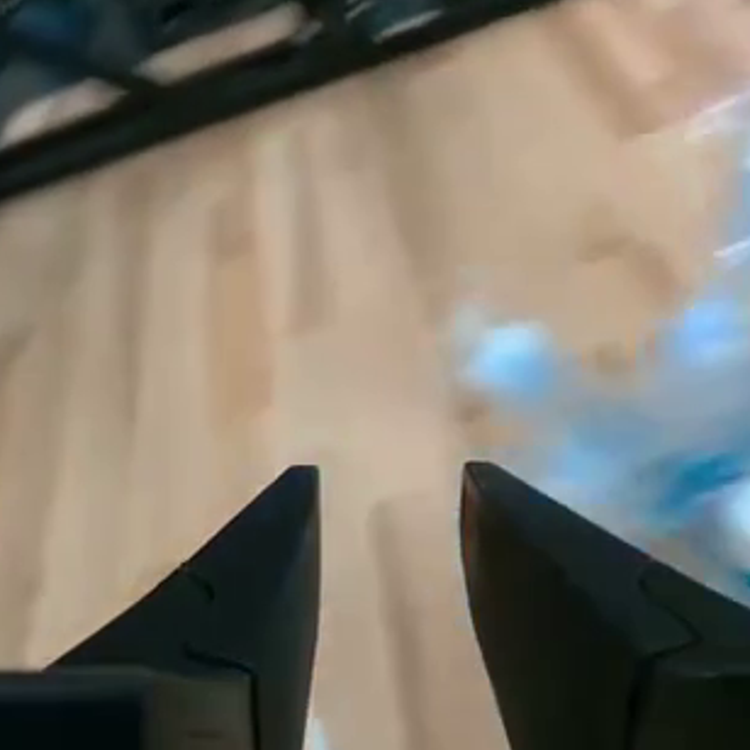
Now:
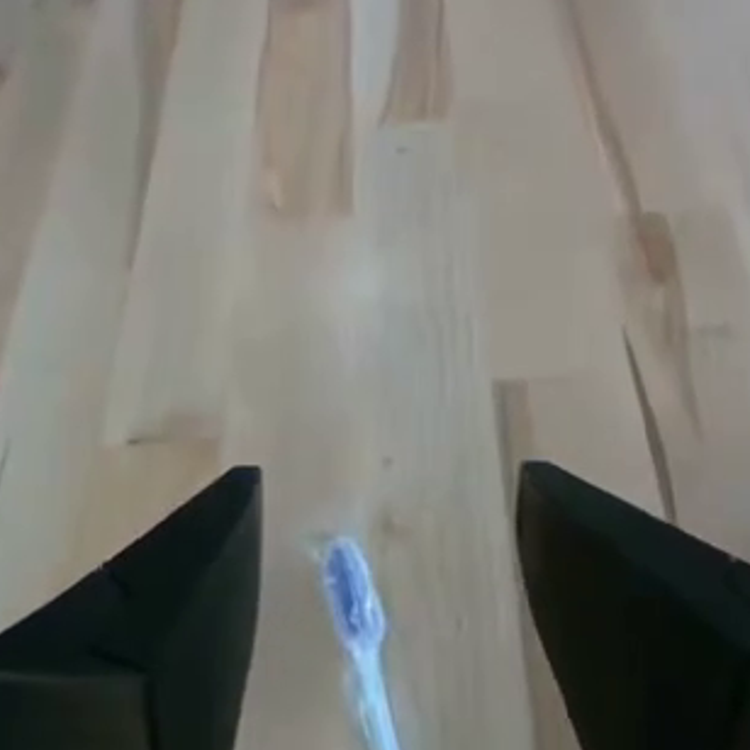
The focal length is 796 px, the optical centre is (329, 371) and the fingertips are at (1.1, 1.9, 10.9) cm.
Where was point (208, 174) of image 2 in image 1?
[176, 396]
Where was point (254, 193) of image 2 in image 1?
[208, 408]
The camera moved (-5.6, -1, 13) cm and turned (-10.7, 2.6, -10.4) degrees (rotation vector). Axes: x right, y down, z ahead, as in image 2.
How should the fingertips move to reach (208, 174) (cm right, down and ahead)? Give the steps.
Same point in image 1: (176, 396)
Lens distortion: small
Without the rotation = (176, 396) rotated by (10.7, -2.6, 10.4) degrees = (147, 214)
Parallax in x = 147 - 208 = -61 px
Pixels from centre = 147 - 329 = -182 px
Depth = (focal length * move right - pixels from centre * move ahead) / parallax = (796 * (-5.6) - (-182) * 13) / (-61) = (-4457.6 - (-2366)) / (-61) = -2091.6 / (-61) = 34.3 cm
Right of the camera = (x - centre x) * depth / focal length = (208 - 329) * 34.3 / 796 = -5.2 cm
Down from the camera = (y - centre y) * depth / focal length = (174 - 371) * 34.3 / 796 = -8.5 cm
From the fingertips = (right, down, depth) - fingertips = (-5.2, -8.5, 34.3) - (1.1, 1.9, 10.9) = (-6.3, -10.4, 23.4) cm
If I closed now, would that point be between the fingertips? no
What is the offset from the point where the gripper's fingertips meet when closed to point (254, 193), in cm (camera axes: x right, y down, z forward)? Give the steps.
Same point in image 1: (208, 408)
Lens distortion: small
Without the rotation = (208, 408) rotated by (10.7, -2.6, 10.4) degrees = (178, 233)
Parallax in x = 178 - 254 = -76 px
Pixels from centre = 178 - 329 = -151 px
Depth = (focal length * move right - pixels from centre * move ahead) / parallax = (796 * (-5.6) - (-151) * 13) / (-76) = (-4457.6 - (-1963)) / (-76) = -2494.6 / (-76) = 32.8 cm
Right of the camera = (x - centre x) * depth / focal length = (254 - 329) * 32.8 / 796 = -3.1 cm
Down from the camera = (y - centre y) * depth / focal length = (193 - 371) * 32.8 / 796 = -7.3 cm
From the fingertips = (right, down, depth) - fingertips = (-3.1, -7.3, 32.8) - (1.1, 1.9, 10.9) = (-4.2, -9.2, 21.9) cm
If I closed now, would that point be between the fingertips? no
